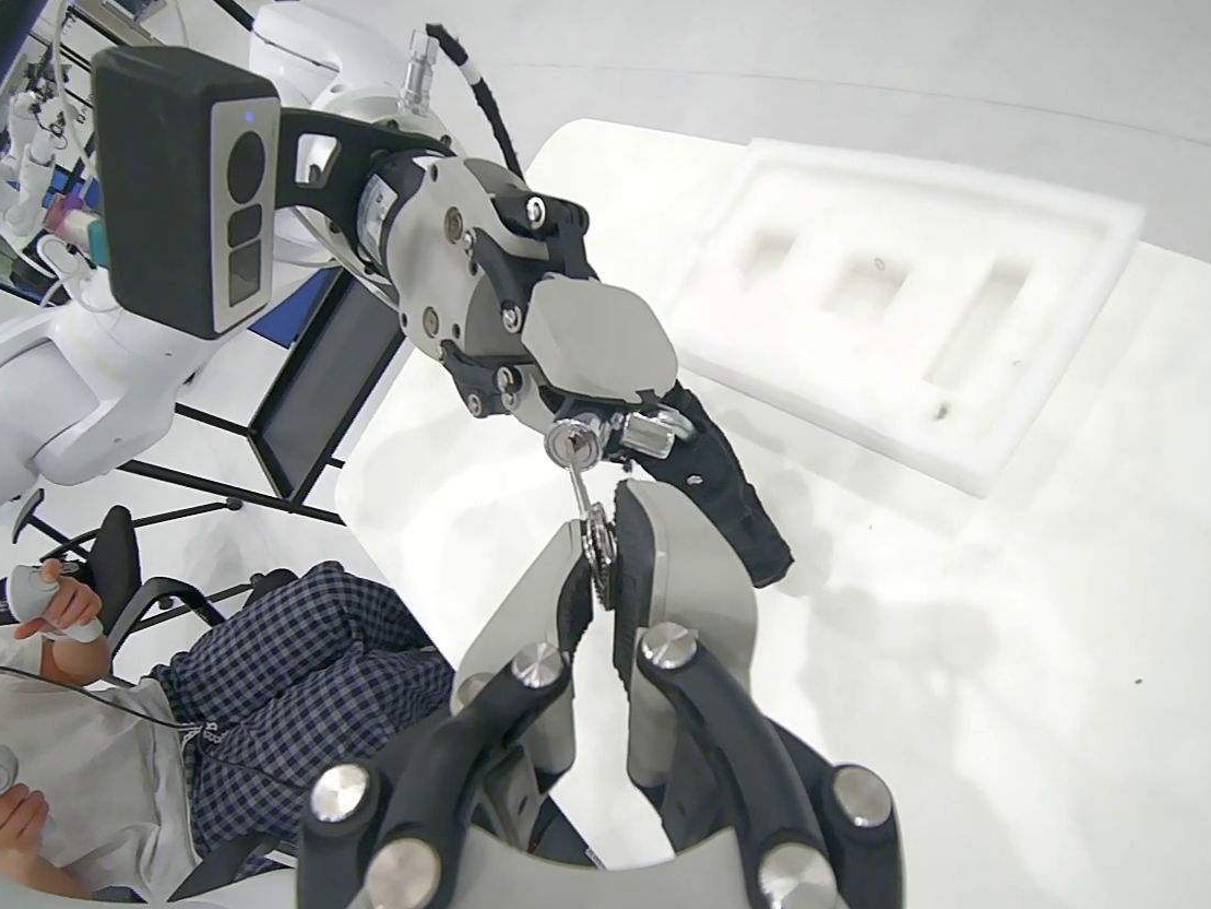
Width-wise, the white foam tray comes in at 216 mm.
Along the camera's viewing axis, the white foam tray is 371 mm out.
